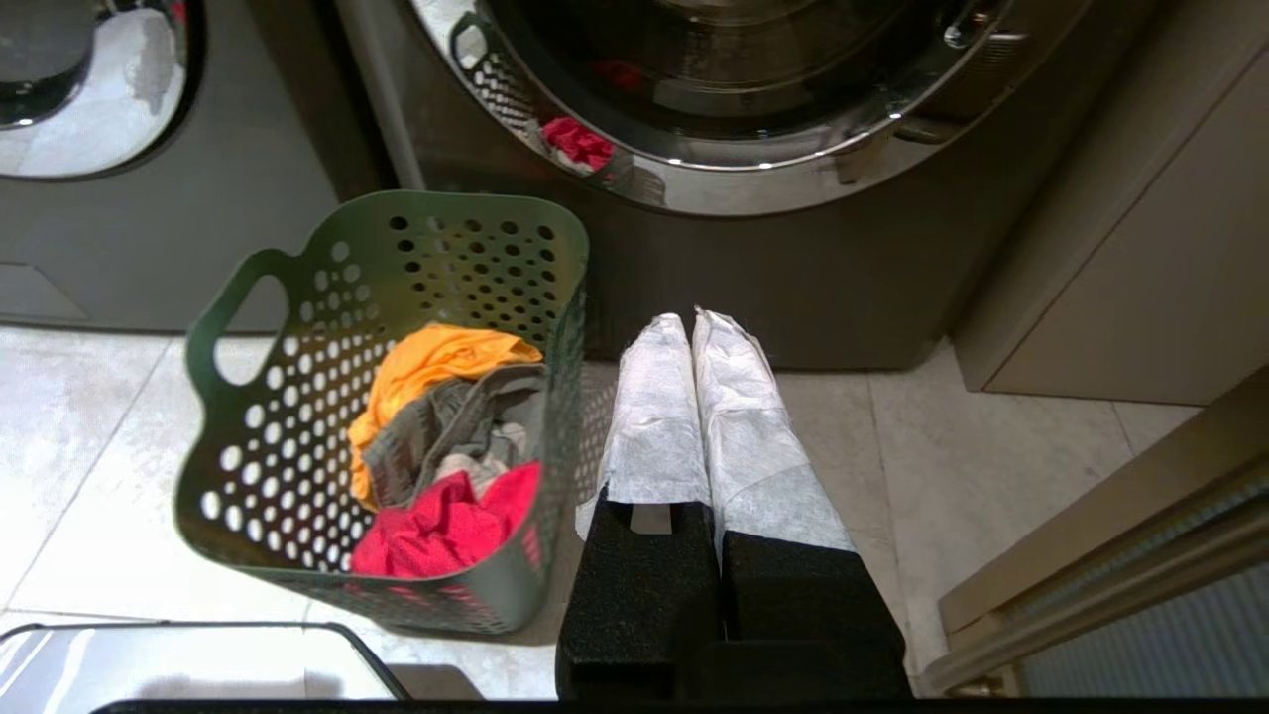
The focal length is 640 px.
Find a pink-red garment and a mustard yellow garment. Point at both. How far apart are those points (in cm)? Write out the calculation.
Pink-red garment: pixel (588, 150), depth ≈ 60.0 cm
Mustard yellow garment: pixel (442, 353), depth ≈ 74.7 cm
Offset in the image plane ≈ 26.4 cm
Depth offset = 74.7 - 60.0 = 14.7 cm
Distance = sqrt(offset in the image plane^2 + depth offset^2) = sqrt(26.4^2 + 14.7^2) = 30.2 cm
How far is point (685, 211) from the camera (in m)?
0.65
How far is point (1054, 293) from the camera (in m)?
0.73
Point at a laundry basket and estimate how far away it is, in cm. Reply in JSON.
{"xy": [416, 259], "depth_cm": 72.1}
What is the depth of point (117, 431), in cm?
83.8
